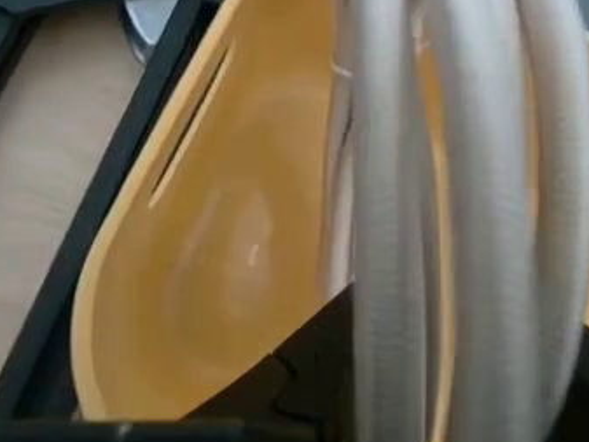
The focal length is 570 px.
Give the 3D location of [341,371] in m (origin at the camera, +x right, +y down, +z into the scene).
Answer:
(0.006, 0.019, 0.071)

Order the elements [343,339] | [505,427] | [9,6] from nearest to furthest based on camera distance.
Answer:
[505,427] → [343,339] → [9,6]

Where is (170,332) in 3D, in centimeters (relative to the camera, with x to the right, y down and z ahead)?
(-3.7, 3.4, 18.1)

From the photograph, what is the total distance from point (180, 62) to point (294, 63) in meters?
0.038

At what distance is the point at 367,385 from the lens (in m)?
0.066

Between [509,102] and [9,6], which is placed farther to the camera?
[9,6]

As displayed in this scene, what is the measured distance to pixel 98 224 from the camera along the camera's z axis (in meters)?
0.166

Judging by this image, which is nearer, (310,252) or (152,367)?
(152,367)

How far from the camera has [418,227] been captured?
2.65 inches

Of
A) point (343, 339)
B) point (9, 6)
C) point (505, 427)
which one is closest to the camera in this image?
point (505, 427)

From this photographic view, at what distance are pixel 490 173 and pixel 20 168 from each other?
15.8 cm

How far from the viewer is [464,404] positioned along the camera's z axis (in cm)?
6.0

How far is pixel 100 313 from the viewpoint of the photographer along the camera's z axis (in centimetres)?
11.2

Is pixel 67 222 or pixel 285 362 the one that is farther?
pixel 67 222

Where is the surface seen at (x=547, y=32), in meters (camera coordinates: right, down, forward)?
(0.030, -0.023, 0.063)

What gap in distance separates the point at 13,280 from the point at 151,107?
0.063 meters

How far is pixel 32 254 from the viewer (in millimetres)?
177

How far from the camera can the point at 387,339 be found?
0.065 metres

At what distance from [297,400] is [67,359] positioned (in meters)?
0.117

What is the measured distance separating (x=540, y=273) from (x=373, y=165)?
0.023 meters

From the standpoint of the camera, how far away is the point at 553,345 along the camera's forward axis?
0.061 metres

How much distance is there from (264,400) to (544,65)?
0.165 feet

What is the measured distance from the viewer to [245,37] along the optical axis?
0.153 meters
